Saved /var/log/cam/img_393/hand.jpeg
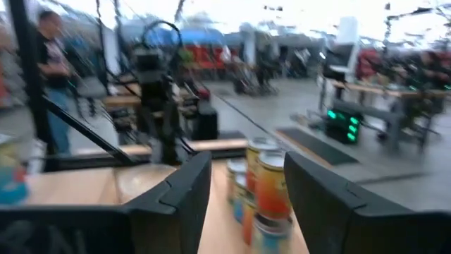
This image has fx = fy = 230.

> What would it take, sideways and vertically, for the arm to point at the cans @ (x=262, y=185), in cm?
right by 4.9cm; down by 16.1cm
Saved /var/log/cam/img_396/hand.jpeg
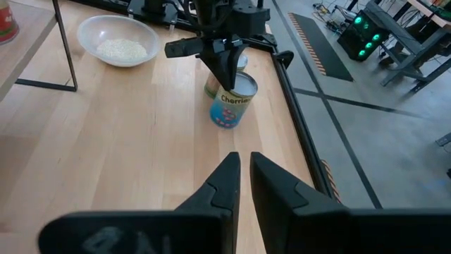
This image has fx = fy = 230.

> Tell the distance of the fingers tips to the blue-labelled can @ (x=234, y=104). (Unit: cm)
roughly 32.7cm
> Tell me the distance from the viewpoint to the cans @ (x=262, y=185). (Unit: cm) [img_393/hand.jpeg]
roughly 36.7cm
